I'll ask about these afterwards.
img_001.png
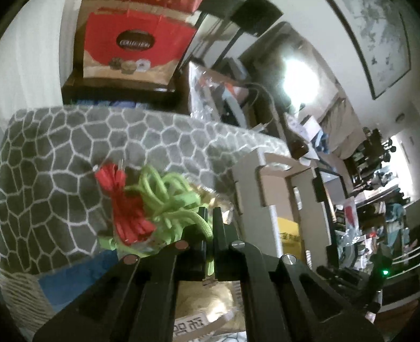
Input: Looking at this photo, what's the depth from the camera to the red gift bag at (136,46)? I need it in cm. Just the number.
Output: 34.5
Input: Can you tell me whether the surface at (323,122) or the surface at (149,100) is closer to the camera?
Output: surface at (149,100)
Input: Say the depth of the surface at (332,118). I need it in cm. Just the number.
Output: 105.8
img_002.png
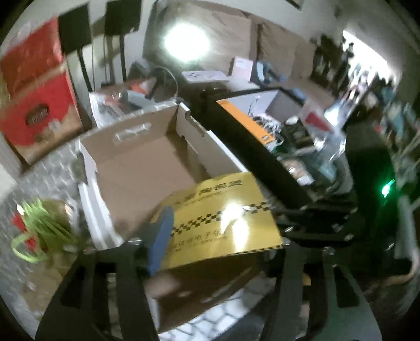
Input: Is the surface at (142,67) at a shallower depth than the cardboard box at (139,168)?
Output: No
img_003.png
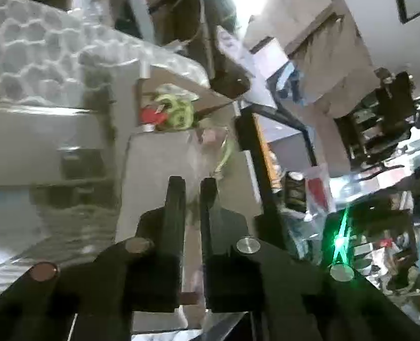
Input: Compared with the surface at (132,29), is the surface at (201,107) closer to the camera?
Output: Yes
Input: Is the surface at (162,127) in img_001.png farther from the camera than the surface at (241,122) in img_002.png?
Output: No
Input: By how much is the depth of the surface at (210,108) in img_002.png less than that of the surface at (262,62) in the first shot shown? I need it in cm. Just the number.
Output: 48.1
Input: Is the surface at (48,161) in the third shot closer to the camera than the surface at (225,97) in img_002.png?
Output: Yes
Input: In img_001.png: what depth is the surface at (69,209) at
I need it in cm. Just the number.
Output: 12.6
